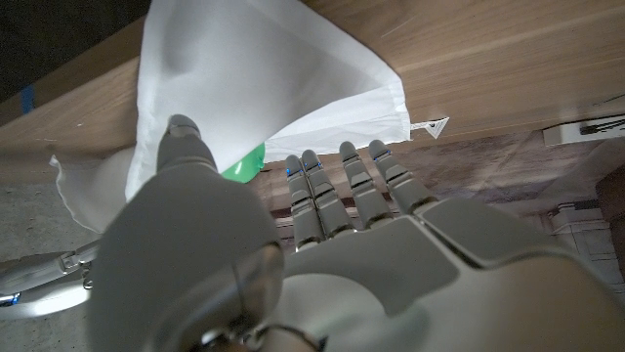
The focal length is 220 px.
the spot at (552, 99) range from camera ... 32.7 cm
farther one between the spot at (93, 66) and the spot at (451, 166) ... the spot at (451, 166)
nearer of the spot at (459, 61) and the spot at (402, 91) ... the spot at (459, 61)
the spot at (440, 144) depth ... 69.3 cm
the spot at (496, 189) camera distance ... 63.5 cm
dist the spot at (459, 61) to the spot at (402, 91) ... 5.2 cm
